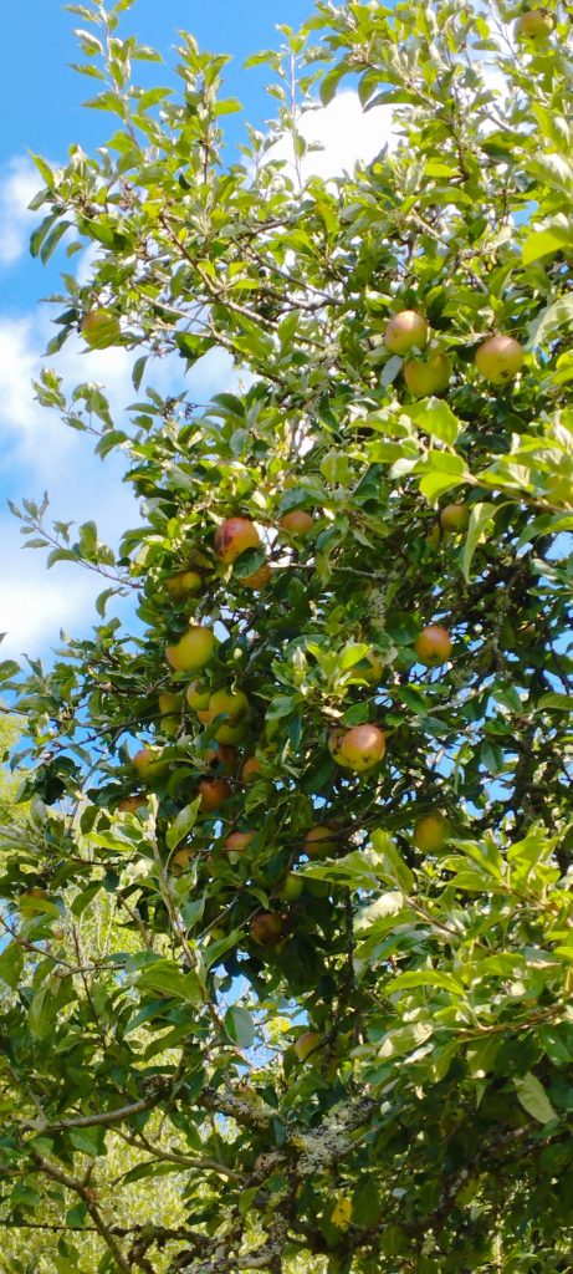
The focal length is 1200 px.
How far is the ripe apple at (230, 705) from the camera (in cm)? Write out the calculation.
Endpoints: (208, 705), (247, 705)
Actual size ≈ 8.6 cm
Apparent size = 247 − 208 = 39 px
Depth = focal length × actual size ÷ apparent size = 1200 × 8.6 ÷ 39 = 264.6 cm
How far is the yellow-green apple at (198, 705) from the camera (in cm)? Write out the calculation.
Endpoints: (203, 683), (201, 724)
Actual size ≈ 9.0 cm
Apparent size = √((203 − 201)² + (724 − 683)²) = 41 px
Depth = focal length × actual size ÷ apparent size = 1200 × 9.0 ÷ 41 = 263.4 cm
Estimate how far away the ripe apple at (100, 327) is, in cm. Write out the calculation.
Endpoints: (80, 330), (120, 330)
Actual size ≈ 9.7 cm
Apparent size = 120 − 80 = 40 px
Depth = focal length × actual size ÷ apparent size = 1200 × 9.7 ÷ 40 = 291.0 cm
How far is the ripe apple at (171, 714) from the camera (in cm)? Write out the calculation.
Endpoints: (170, 692), (170, 736)
Actual size ≈ 10.5 cm
Apparent size = 736 − 692 = 44 px
Depth = focal length × actual size ÷ apparent size = 1200 × 10.5 ÷ 44 = 286.4 cm
